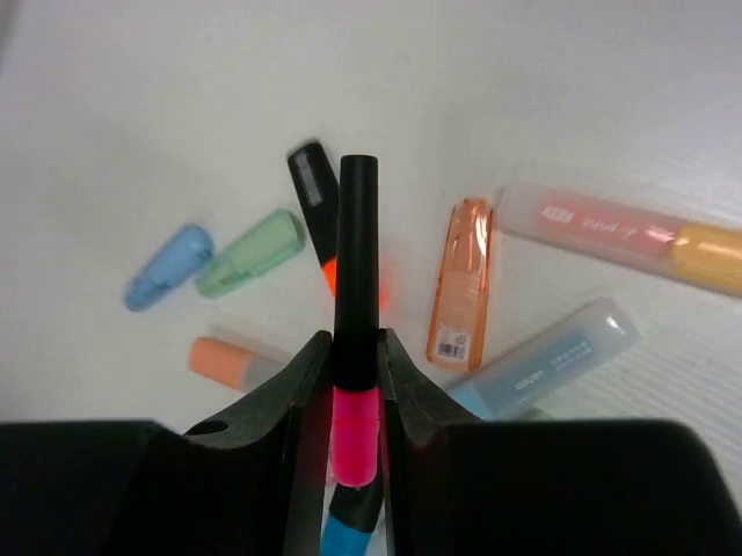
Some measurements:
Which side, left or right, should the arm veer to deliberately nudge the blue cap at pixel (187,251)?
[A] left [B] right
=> A
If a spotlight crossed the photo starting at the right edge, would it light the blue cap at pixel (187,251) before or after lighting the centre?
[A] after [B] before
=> A
